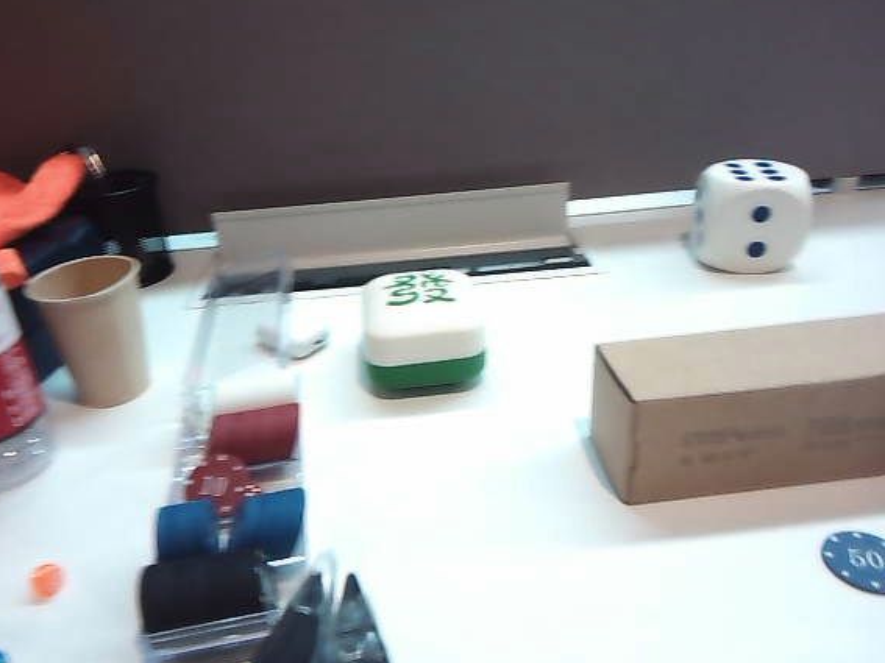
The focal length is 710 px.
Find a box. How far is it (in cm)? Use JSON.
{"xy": [706, 414], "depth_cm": 36.8}
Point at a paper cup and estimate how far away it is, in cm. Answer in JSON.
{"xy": [78, 304], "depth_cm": 47.4}
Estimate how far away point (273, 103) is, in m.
0.703
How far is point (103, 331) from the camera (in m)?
0.491
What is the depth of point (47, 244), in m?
0.574
